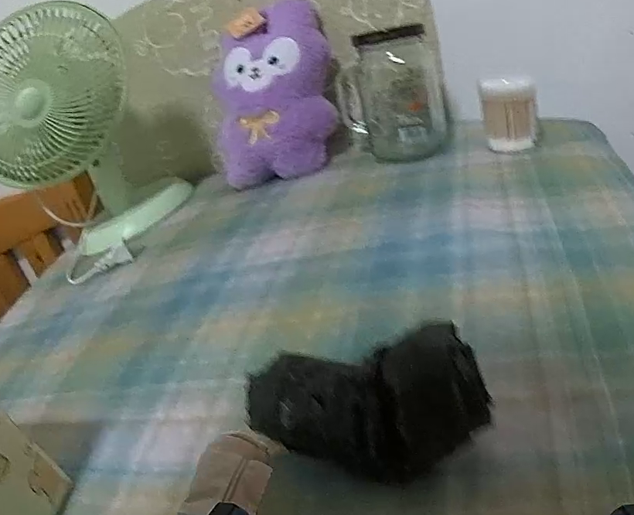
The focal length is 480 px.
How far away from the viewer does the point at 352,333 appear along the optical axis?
25.0cm

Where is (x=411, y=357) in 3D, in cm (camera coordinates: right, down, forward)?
(3.2, 3.4, 15.6)

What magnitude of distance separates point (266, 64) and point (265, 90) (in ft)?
0.105

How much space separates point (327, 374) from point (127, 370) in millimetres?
176

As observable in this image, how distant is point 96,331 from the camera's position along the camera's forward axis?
1.208 feet

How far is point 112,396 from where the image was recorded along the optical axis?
10.91 inches

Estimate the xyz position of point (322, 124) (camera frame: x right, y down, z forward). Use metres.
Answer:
(0.001, -0.147, 0.512)

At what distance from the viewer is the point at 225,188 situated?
1.911ft

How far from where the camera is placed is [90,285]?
1.529 ft

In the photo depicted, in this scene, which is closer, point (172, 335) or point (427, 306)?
point (427, 306)

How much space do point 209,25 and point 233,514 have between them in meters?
0.605

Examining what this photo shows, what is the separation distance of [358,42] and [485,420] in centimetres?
39.4

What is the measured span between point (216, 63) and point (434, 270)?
0.460 meters

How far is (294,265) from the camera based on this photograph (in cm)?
33.9

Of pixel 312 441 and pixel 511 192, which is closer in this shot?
pixel 312 441

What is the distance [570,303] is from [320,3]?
18.43 inches

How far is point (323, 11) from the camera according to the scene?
525 mm

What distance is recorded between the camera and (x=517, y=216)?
1.023 ft

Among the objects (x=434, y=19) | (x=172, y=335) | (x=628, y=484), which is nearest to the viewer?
(x=628, y=484)

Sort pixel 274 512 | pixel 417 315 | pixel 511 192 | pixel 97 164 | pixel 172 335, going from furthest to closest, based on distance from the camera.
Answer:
pixel 97 164
pixel 511 192
pixel 172 335
pixel 417 315
pixel 274 512

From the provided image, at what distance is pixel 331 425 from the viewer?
16.7 centimetres

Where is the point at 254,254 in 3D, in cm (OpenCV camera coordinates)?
(-4.9, -0.3, 37.9)
